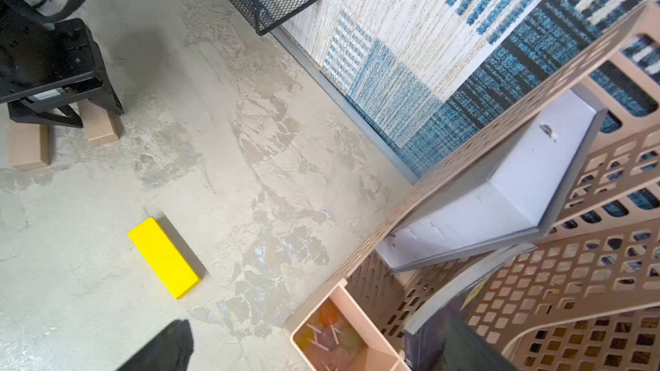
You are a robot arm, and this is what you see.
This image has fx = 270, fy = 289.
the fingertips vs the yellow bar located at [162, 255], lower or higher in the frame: lower
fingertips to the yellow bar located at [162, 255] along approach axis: 18 cm
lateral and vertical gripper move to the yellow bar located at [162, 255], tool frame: left: 18 cm; down: 11 cm
